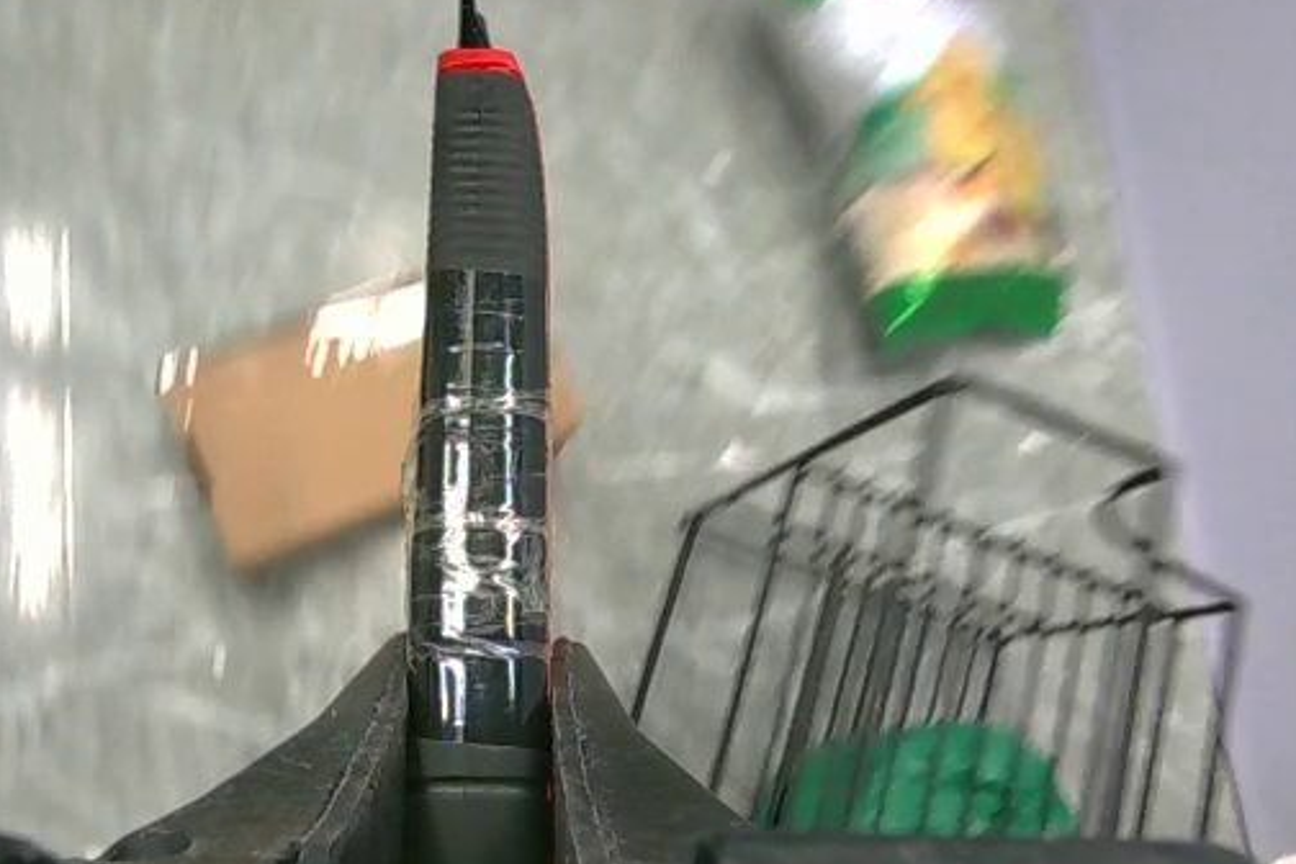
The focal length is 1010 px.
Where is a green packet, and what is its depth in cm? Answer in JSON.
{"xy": [896, 52], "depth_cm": 51.3}
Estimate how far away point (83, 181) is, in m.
0.52
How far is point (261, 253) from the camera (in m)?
0.53
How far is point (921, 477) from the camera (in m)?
0.59
